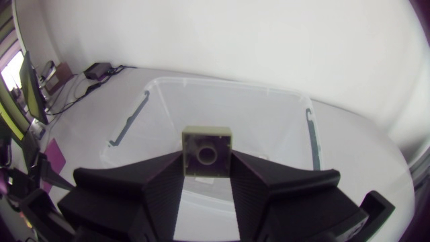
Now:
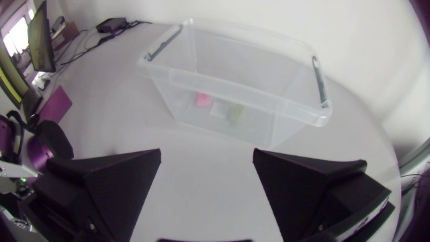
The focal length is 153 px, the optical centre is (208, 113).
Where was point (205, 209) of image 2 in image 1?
out of view
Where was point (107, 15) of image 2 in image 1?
[94, 58]
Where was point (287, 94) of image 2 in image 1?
[280, 148]
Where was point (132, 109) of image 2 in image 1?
hidden
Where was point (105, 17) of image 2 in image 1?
[93, 60]
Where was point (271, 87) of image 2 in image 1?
[262, 141]
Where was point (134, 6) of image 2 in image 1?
[117, 49]
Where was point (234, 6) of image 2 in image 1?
[214, 42]
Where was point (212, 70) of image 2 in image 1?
hidden
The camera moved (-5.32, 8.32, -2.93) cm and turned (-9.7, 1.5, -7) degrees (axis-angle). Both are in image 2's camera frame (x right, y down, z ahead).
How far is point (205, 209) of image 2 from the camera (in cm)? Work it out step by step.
In image 1: out of view, so can't triangulate
Depth ≈ 24.2 cm
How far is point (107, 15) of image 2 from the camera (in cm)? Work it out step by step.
In image 1: (94, 58)
Lens distortion: too large to triangulate
Depth ≈ 78.3 cm
